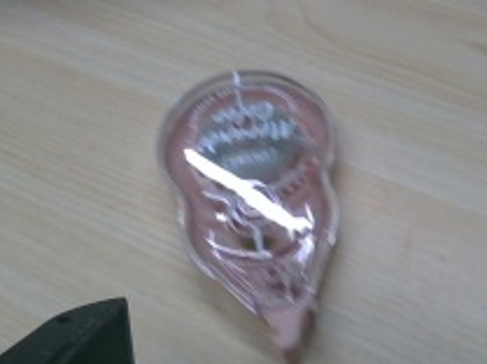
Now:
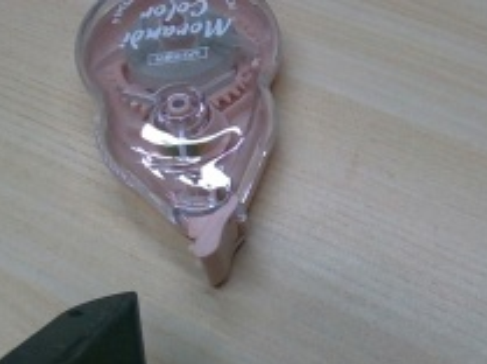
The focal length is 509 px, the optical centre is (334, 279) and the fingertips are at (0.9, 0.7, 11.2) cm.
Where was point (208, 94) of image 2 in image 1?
[275, 188]
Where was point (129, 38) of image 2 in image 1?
[206, 142]
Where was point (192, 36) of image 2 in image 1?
[260, 138]
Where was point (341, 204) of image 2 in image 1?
[397, 287]
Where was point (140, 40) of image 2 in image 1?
[216, 144]
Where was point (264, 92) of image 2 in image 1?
[325, 185]
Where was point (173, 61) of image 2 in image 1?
[245, 163]
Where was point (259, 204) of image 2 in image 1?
[326, 289]
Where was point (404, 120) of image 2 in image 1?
[450, 204]
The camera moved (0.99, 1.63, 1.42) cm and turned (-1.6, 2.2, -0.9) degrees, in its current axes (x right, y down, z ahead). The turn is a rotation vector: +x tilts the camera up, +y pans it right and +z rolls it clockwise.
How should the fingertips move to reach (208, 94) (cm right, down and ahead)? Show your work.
Match in image 1: (275, 188)
Lens distortion: small
Without the rotation = (275, 188) rotated by (1.6, -2.2, 0.9) degrees = (256, 172)
Parallax in y = 172 - 94 = 78 px
Pixels from centre = 172 - 279 = -107 px
Depth = (focal length * move down - pixels from centre * move ahead) / parallax = (509 * 1.63 - (-107) * 1.42) / 78 = (829.67 - (-151.94)) / 78 = 981.61 / 78 = 12.6 cm
Right of the camera = (x - centre x) * depth / focal length = (208 - 334) * 12.6 / 509 = -3.1 cm
Down from the camera = (y - centre y) * depth / focal length = (94 - 279) * 12.6 / 509 = -4.6 cm
Offset = (right, down, depth) - fingertips = (-3.1, -4.6, 12.6) - (0.9, 0.7, 11.2) = (-4.0, -5.3, 1.4) cm
Between the fingers? no
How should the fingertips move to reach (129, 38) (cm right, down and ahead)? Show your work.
Match in image 1: (206, 142)
Lens distortion: small
Without the rotation = (206, 142) rotated by (1.6, -2.2, 0.9) degrees = (186, 123)
Parallax in y = 123 - 38 = 85 px
Pixels from centre = 123 - 279 = -156 px
Depth = (focal length * move down - pixels from centre * move ahead) / parallax = (509 * 1.63 - (-156) * 1.42) / 85 = (829.67 - (-221.52)) / 85 = 1051.19 / 85 = 12.4 cm
Right of the camera = (x - centre x) * depth / focal length = (129 - 334) * 12.4 / 509 = -5.0 cm
Down from the camera = (y - centre y) * depth / focal length = (38 - 279) * 12.4 / 509 = -5.9 cm
Offset = (right, down, depth) - fingertips = (-5.0, -5.9, 12.4) - (0.9, 0.7, 11.2) = (-5.9, -6.6, 1.2) cm
Between the fingers? no
